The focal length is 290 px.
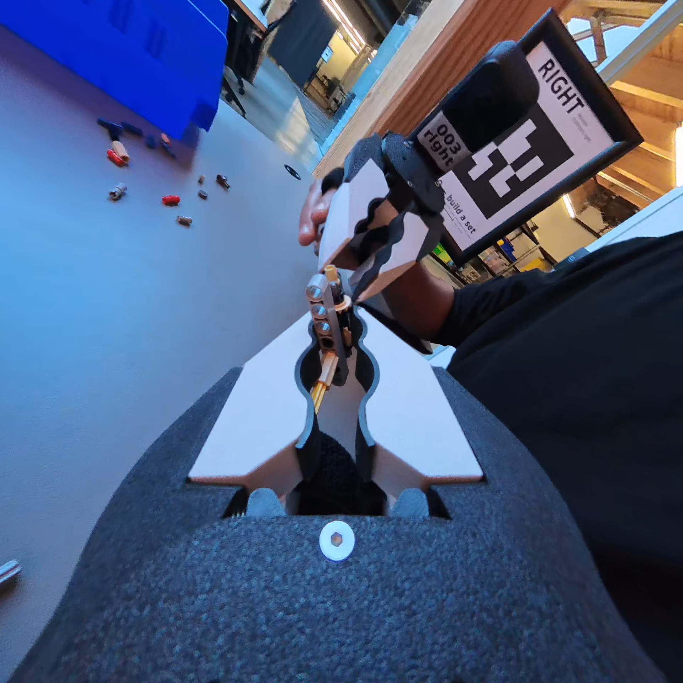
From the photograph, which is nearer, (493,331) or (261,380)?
(261,380)

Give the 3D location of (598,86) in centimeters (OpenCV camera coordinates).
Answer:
(39.0, -38.7, 43.6)

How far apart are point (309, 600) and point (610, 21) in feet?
18.440

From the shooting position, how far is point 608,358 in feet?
0.851

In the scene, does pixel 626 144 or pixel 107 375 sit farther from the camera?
pixel 626 144

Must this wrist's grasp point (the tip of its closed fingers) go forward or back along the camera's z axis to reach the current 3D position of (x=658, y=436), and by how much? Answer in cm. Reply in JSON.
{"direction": "forward", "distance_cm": 6.2}

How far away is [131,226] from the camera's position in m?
0.189

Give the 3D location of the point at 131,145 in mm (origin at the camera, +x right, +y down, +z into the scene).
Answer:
(-175, -163, 238)

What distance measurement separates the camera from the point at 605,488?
0.717 ft

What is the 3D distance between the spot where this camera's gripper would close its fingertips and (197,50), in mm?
273

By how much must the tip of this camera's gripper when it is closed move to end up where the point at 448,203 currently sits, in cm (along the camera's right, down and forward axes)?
(21.4, -26.1, 42.0)

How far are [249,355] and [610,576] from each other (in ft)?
0.947

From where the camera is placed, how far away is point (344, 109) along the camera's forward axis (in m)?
4.545

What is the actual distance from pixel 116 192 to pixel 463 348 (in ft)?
1.278

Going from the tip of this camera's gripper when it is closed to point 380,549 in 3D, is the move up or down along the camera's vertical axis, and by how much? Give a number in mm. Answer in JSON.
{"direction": "down", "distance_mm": 50}

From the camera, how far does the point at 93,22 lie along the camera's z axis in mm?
220

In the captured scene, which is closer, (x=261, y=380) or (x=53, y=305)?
(x=261, y=380)

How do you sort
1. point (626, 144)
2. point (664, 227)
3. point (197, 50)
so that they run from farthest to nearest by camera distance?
1. point (664, 227)
2. point (626, 144)
3. point (197, 50)

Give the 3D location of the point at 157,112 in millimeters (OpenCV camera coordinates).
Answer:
(-175, -218, 272)

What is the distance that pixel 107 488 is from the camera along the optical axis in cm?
10.9

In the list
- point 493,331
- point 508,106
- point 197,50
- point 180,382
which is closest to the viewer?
point 180,382

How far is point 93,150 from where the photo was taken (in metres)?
0.206

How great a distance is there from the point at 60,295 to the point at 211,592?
159 mm

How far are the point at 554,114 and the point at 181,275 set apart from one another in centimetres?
62.3

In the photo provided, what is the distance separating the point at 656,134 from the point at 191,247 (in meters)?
6.209

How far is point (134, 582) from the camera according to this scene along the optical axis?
4.5 cm

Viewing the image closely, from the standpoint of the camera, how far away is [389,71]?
0.677m
